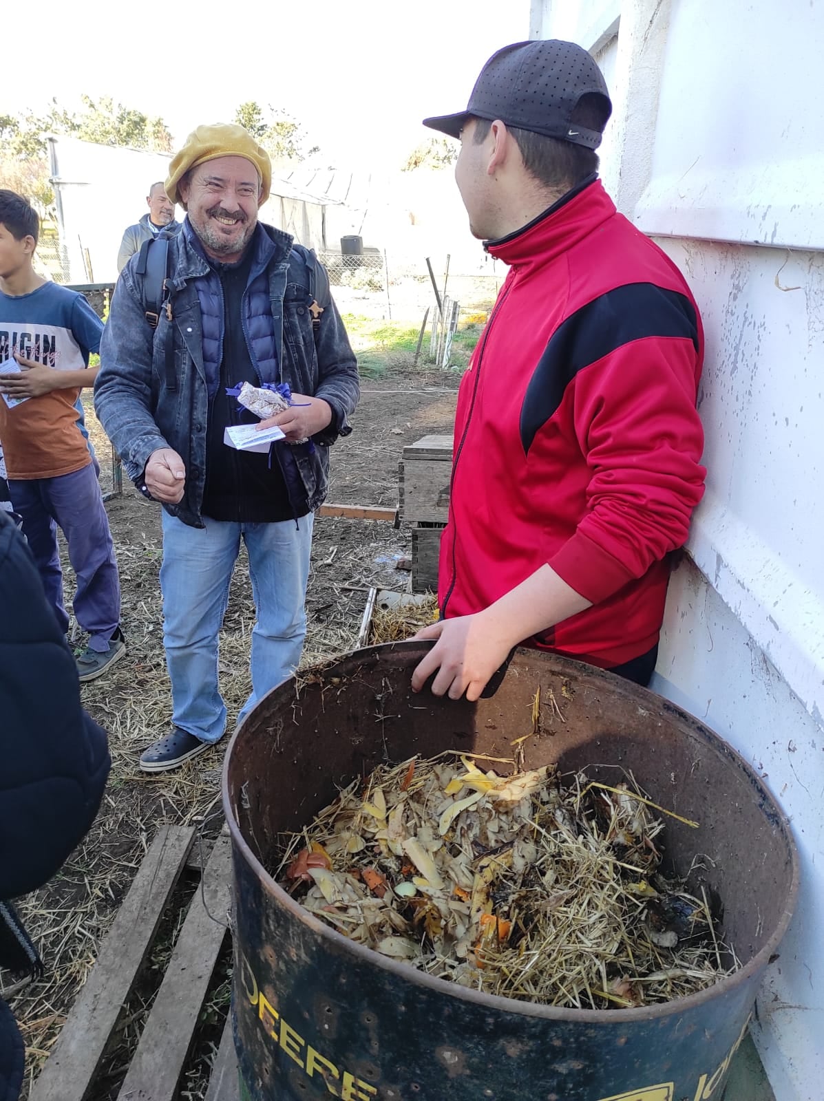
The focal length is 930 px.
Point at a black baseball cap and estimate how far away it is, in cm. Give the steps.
Position in the image: (533, 91)
Edges: (423, 120), (604, 82)
Apparent size = √((604 - 423)² + (120 - 82)²) = 185 px
Physical size ≈ 26.2 cm
Distance = focal length × physical size / apparent size = 930 × 26.2 / 185 = 131.7 cm
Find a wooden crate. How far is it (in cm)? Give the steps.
Position in the image: (425, 480)
Edges: (421, 522), (431, 436)
Apparent size = √((431 - 421)² + (522 - 436)²) = 87 px
Physical size ≈ 26.0 cm
Distance = focal length × physical size / apparent size = 930 × 26.0 / 87 = 277.9 cm
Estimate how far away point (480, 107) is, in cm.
136.3
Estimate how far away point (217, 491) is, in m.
2.176
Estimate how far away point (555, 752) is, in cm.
148.5
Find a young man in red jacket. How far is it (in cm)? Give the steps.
Position in the image: (562, 393)
Edges: (557, 41), (566, 653)
Apparent size = √((566 - 557)² + (653 - 41)²) = 612 px
Physical size ≈ 87.7 cm
Distance = focal length × physical size / apparent size = 930 × 87.7 / 612 = 133.3 cm
